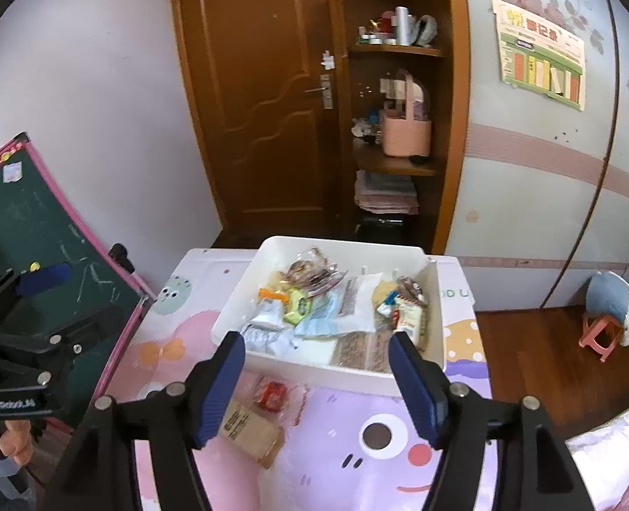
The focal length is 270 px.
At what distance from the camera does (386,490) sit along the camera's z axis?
0.744 ft

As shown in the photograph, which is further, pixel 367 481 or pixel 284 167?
pixel 284 167

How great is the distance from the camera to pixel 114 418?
0.052 metres

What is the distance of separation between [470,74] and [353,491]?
37.62 inches

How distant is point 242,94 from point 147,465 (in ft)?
5.122

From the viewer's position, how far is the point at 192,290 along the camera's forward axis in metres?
0.540

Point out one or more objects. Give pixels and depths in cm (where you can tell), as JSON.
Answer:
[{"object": "white bin", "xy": [237, 301], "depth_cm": 41.0}, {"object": "red snack", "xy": [272, 395], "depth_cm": 32.3}, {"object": "cartoon-print table", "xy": [359, 489], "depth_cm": 23.4}, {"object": "brown cracker packet", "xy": [252, 432], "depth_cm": 29.6}, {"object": "plush toy", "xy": [608, 294]}]

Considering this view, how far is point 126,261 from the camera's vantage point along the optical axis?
66.3 cm

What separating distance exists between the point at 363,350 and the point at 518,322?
4.146ft

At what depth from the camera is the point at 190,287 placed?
54.8cm

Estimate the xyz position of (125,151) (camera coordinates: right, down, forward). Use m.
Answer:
(-0.820, -0.463, 0.890)

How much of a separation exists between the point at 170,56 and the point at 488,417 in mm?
1698

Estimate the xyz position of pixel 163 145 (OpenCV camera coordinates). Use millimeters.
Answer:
(-774, -571, 1134)

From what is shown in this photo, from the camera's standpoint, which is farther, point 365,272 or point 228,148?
point 228,148

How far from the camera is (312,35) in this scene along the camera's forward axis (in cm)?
99.1

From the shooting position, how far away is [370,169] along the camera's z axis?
883mm

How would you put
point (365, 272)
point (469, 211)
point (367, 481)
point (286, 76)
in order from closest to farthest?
point (367, 481), point (365, 272), point (469, 211), point (286, 76)

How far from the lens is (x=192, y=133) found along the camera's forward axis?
53.58 inches
